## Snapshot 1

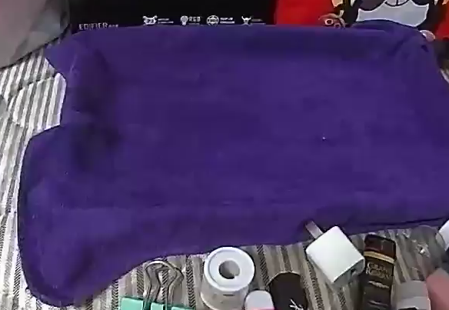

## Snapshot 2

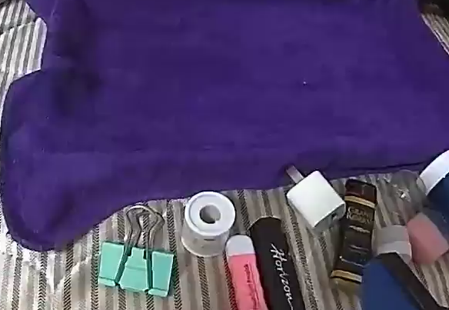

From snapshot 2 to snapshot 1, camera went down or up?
up
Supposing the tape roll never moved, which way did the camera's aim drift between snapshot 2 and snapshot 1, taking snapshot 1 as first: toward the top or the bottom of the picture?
the bottom
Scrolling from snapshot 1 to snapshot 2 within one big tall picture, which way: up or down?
down
